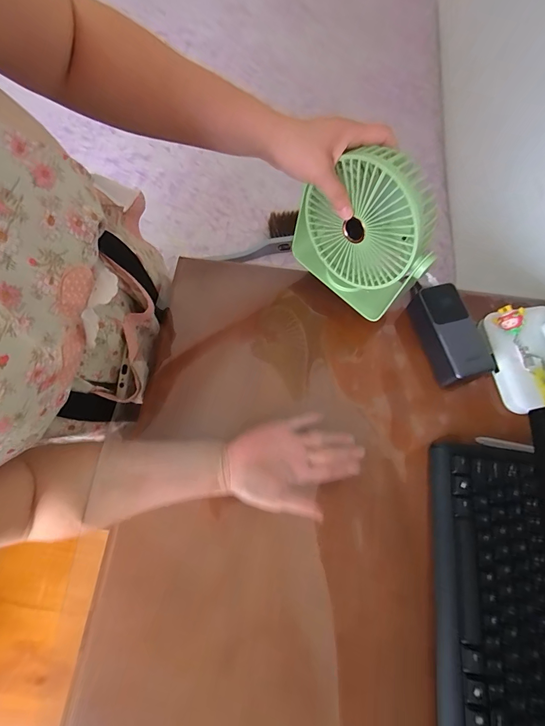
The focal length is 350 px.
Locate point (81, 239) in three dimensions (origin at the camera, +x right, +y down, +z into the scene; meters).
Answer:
(-0.141, -0.092, 0.258)

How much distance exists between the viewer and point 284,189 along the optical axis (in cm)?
94.0

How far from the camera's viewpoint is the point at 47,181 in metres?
0.226

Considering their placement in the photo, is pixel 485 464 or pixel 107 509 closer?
pixel 107 509

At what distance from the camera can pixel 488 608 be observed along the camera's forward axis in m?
0.362

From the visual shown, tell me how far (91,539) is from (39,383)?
0.586 meters

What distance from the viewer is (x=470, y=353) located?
0.434 meters

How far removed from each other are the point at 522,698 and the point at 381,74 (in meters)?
1.477

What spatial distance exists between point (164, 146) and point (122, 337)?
842 millimetres

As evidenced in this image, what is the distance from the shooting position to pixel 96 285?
0.286 meters

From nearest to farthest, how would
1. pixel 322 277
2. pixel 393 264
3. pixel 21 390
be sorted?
pixel 21 390, pixel 393 264, pixel 322 277

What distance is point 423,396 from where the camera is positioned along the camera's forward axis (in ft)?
1.508

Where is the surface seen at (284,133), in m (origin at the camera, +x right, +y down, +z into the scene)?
(0.011, -0.221, 0.336)

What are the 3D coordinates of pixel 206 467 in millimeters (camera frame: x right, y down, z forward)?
(-72, 114, 380)

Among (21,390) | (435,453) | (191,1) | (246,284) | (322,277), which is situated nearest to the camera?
(21,390)

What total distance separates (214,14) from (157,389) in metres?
1.631

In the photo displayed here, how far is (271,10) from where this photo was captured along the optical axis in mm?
1263

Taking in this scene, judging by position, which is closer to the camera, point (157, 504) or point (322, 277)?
point (157, 504)

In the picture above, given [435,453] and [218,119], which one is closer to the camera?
[218,119]

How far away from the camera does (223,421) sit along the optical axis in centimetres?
58.1

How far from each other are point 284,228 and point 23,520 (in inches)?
30.71

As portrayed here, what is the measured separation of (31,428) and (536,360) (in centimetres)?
55.9

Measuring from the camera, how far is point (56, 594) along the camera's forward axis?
631 mm
